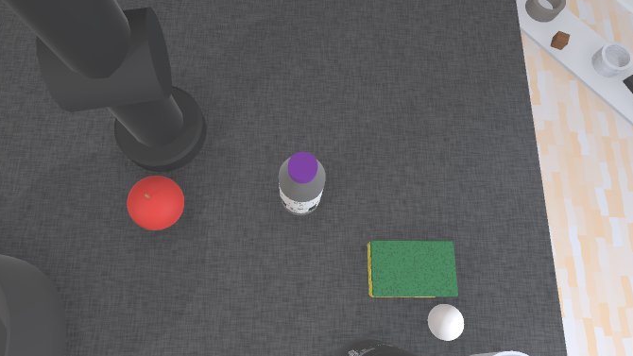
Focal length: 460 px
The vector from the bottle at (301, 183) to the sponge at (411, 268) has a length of 176 mm.
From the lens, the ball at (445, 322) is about 512 mm away.
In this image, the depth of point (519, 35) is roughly 660 mm.
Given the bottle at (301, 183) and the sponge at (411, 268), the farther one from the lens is the sponge.
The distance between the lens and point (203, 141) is 584 mm.
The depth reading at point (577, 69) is 1402 mm.
